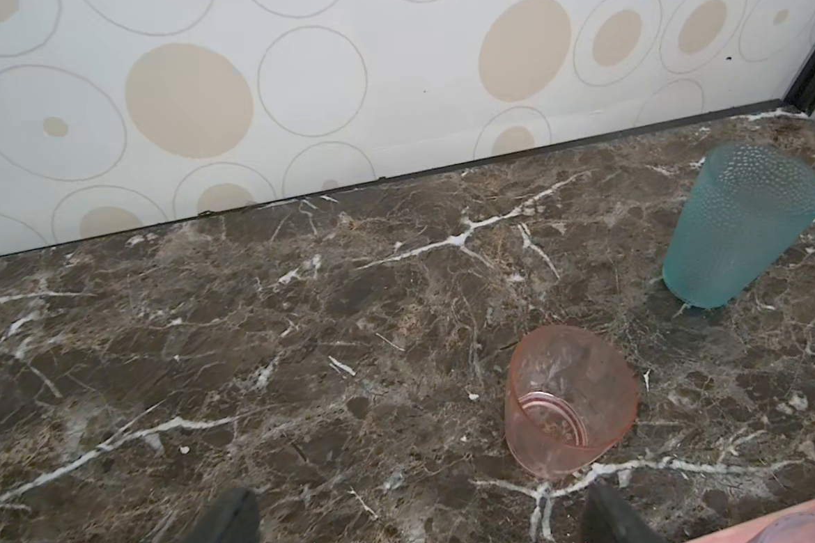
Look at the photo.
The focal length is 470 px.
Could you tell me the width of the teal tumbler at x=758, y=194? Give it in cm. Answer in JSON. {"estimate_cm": 7.7}
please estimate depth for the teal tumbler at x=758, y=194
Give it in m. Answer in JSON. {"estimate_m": 0.339}
